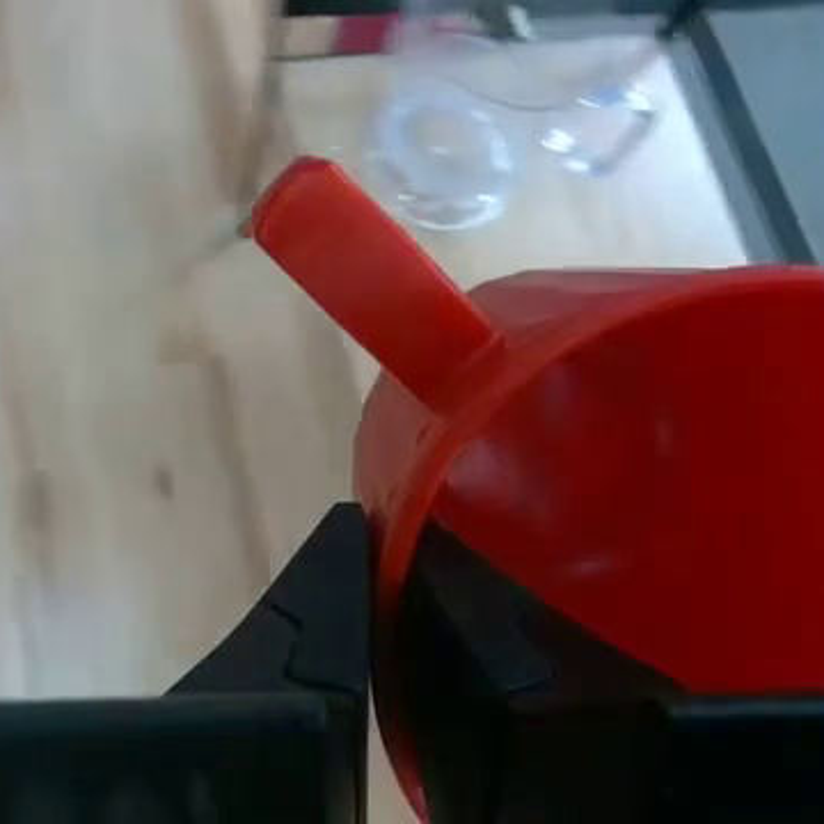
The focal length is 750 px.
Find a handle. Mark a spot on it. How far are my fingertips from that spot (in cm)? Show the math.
Where the fingertips would meet: at (394, 537), depth ≈ 10.9 cm
Handle: at (360, 262), depth ≈ 9.3 cm
Forward = object depth - fingertip depth = 9.3 - 10.9 = -1.6 cm
Right of the fingertips ≈ -0.6 cm
Down from the fingertips ≈ -3.7 cm
Straight-line distance = √(forward² + right² + down²) = √((-1.6)² + (-0.6)² + (-3.7)²) = 4.1 cm
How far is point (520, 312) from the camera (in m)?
0.10
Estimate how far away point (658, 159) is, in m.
0.35
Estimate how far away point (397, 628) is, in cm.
8.9
